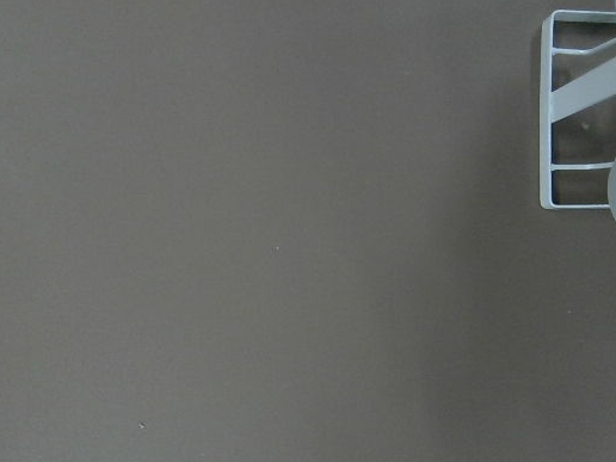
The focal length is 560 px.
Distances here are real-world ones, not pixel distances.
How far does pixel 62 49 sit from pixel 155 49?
6.1 centimetres

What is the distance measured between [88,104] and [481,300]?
295mm

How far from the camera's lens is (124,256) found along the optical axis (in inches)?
14.50

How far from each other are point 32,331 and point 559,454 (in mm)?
366

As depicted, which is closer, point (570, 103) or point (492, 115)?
point (570, 103)

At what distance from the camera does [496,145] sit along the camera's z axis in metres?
0.382

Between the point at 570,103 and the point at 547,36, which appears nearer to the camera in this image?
the point at 570,103

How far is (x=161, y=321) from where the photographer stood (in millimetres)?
368

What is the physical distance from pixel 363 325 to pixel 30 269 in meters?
0.225

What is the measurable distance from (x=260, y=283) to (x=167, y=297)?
0.063 meters

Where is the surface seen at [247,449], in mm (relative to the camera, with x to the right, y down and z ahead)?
(-41, 147, 369)

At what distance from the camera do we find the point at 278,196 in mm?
374

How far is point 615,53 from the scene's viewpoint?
0.388 metres

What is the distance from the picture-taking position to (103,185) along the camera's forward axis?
36.9cm

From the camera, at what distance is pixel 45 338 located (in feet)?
1.196

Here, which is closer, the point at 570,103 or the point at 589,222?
the point at 570,103

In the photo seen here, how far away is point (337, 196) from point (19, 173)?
21.1cm

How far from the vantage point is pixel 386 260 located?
37.7cm

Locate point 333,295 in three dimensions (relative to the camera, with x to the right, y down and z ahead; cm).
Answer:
(1.7, 4.4, 37.5)

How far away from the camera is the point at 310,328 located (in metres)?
0.373

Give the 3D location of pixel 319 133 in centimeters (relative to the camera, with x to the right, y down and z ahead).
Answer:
(0.8, -6.6, 37.7)
